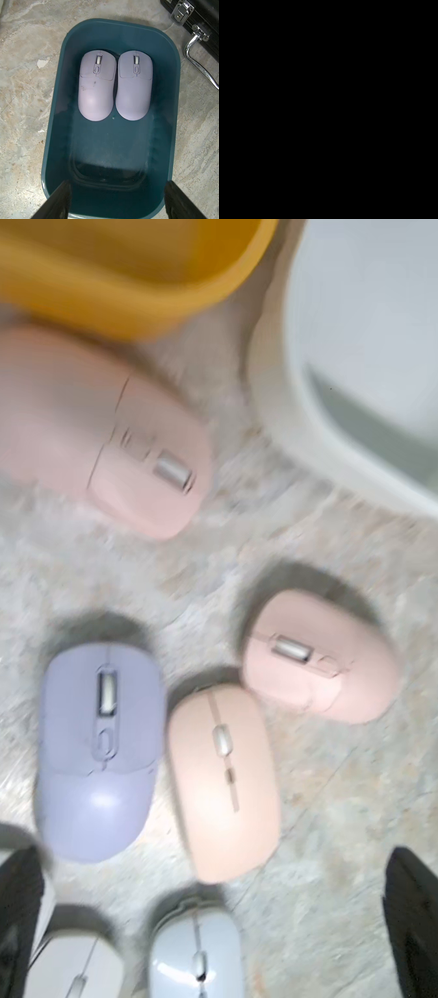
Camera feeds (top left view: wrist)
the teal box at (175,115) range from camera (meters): 0.188
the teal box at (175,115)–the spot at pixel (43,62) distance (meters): 0.239
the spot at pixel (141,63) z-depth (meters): 0.228
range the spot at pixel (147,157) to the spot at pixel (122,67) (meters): 0.149
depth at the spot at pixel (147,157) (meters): 0.240
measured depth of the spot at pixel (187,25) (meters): 0.247
